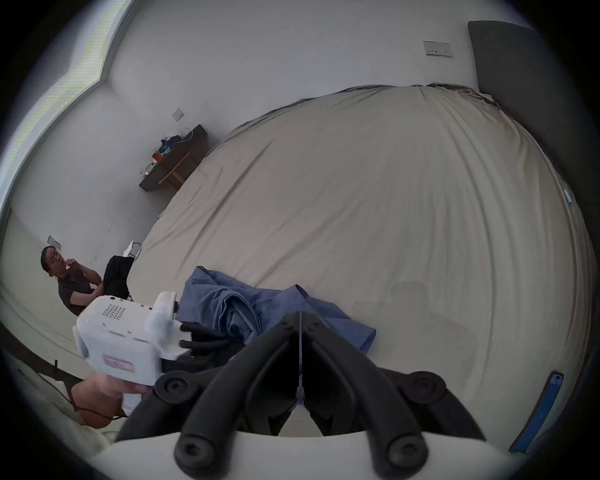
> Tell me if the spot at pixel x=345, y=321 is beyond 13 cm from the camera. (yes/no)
yes
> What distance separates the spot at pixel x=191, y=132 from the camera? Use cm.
125.9 cm
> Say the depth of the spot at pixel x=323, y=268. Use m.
0.295 m
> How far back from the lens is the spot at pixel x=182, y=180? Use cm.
127.3 cm
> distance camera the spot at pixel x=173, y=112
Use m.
1.189 m
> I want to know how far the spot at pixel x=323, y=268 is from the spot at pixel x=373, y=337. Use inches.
5.4 in
